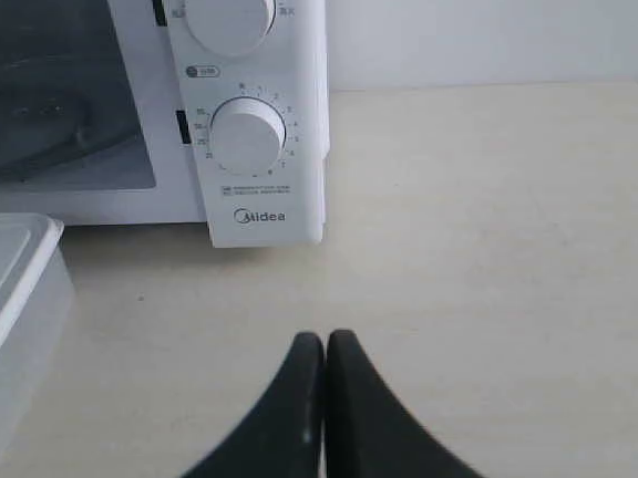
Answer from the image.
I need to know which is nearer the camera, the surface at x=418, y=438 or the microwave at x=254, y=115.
surface at x=418, y=438
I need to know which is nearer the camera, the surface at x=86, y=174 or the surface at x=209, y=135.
surface at x=209, y=135
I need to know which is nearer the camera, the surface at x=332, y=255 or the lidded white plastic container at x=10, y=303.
lidded white plastic container at x=10, y=303
